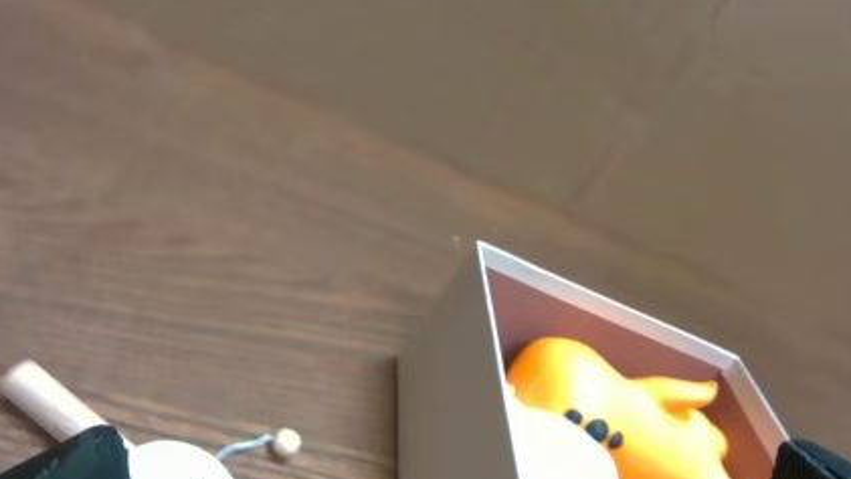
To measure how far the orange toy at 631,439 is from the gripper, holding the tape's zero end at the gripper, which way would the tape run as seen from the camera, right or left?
right

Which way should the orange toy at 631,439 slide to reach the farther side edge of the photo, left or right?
left

